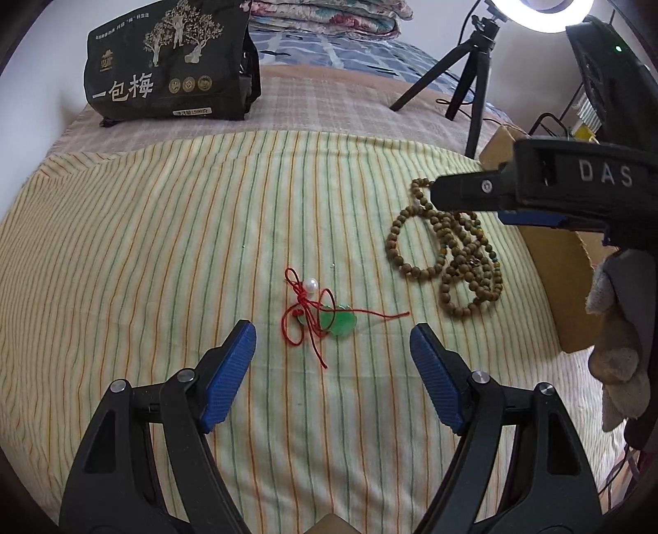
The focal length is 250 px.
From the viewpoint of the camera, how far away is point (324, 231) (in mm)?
164

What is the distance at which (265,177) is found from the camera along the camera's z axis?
17.9 cm

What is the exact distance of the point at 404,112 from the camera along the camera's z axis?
30.5 cm

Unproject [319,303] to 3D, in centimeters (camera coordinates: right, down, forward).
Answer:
(-0.6, 2.4, 13.7)

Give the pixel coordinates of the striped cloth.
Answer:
(165,255)

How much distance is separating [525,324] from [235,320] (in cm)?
21.0

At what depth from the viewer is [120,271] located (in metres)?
0.12

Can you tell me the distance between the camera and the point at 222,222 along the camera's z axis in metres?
0.15

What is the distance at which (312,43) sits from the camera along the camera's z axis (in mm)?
536

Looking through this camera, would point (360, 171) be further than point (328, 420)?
Yes

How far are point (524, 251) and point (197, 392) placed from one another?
27.5 cm

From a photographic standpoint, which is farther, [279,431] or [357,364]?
[357,364]

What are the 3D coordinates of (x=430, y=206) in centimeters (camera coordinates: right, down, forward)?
(7.9, -4.2, 18.7)

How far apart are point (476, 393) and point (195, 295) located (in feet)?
0.45

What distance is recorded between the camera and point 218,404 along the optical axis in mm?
70

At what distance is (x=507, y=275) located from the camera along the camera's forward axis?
176 mm

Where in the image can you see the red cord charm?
[325, 316]

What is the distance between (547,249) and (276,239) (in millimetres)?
238

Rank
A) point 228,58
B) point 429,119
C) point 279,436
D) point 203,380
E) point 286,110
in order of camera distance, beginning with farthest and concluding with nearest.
point 429,119 > point 286,110 > point 228,58 > point 279,436 > point 203,380
